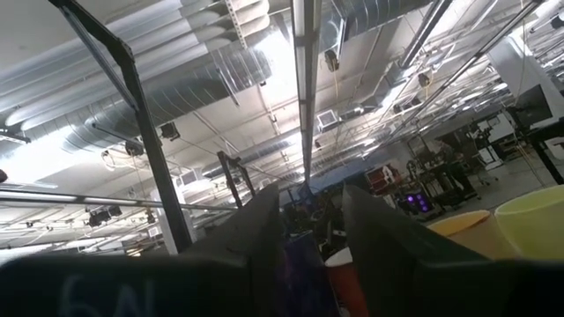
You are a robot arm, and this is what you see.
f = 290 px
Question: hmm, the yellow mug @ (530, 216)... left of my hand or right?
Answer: right

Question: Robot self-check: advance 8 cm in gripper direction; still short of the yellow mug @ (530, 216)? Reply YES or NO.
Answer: YES.

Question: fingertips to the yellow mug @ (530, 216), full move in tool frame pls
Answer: 22.3 cm right / 8.9 cm down / 13.3 cm forward.

